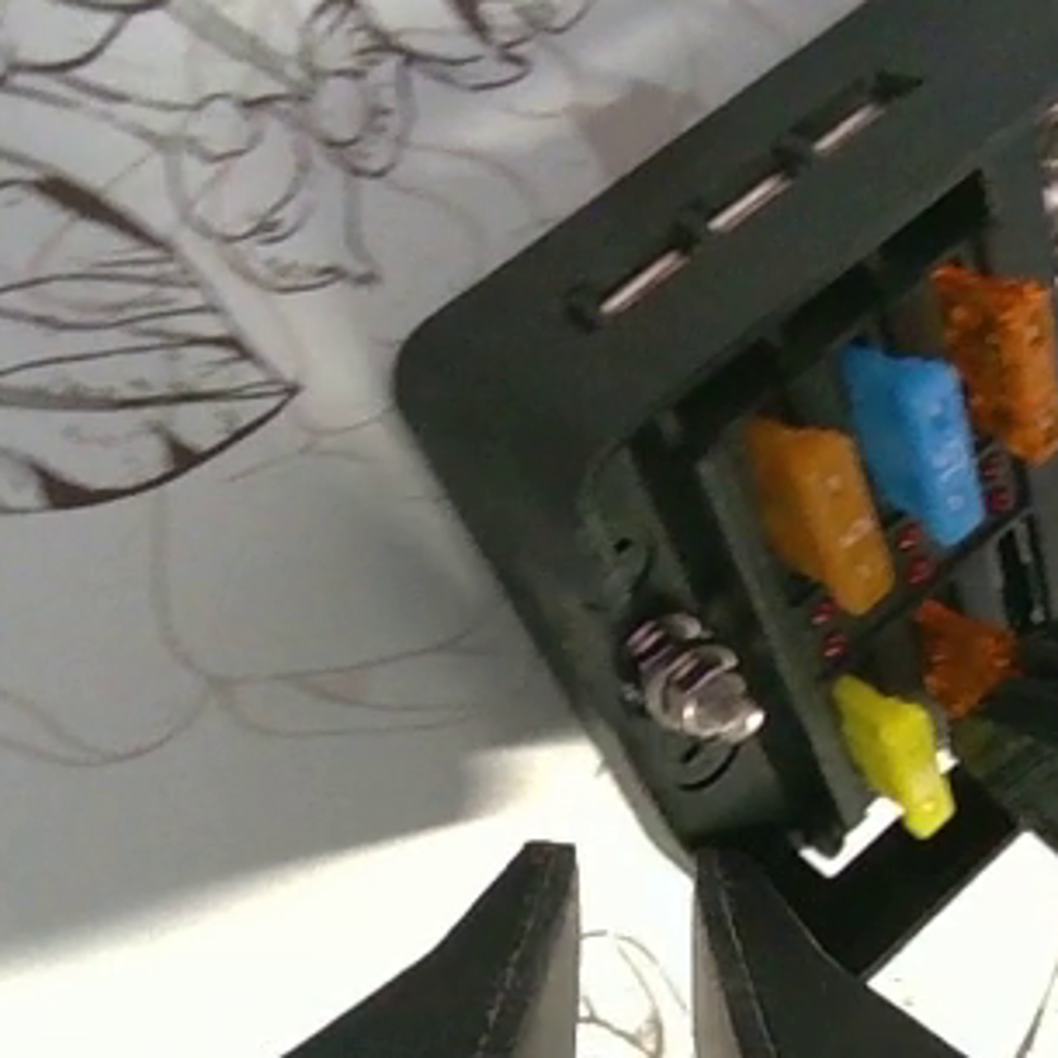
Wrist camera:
The camera is separated from the fuse box @ column 809, row 417 by 123 mm.
Measured from the camera, the yellow fuse @ column 889, row 730 is 142 mm away.
At full length, the yellow fuse @ column 889, row 730 measures close to 18 mm.
The image puts the orange fuse @ column 1004, row 341 at a depth of 126 mm.
